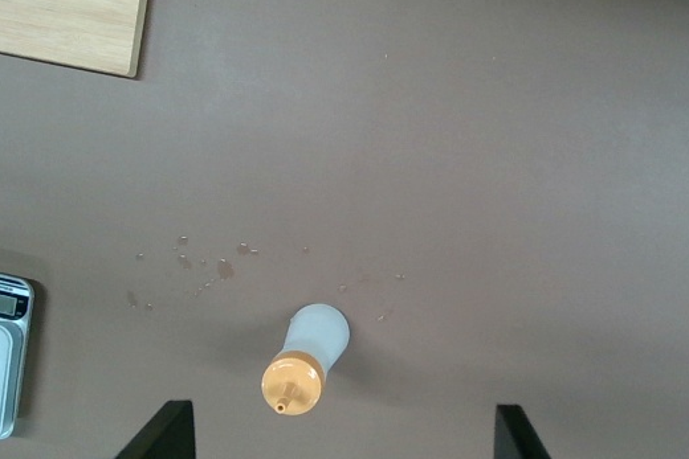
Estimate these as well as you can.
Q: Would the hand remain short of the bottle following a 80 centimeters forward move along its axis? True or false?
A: false
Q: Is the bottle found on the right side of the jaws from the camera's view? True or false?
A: false
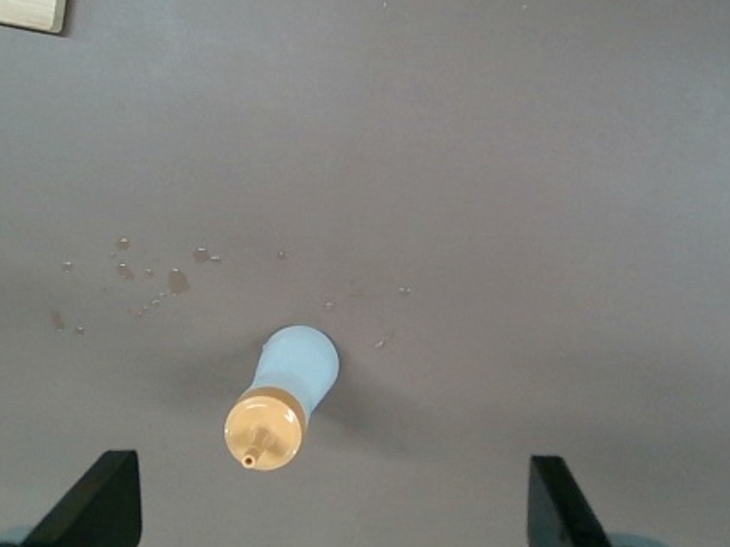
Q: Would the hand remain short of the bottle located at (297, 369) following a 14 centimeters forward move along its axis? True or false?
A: true
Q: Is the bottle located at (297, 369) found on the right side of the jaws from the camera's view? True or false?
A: false
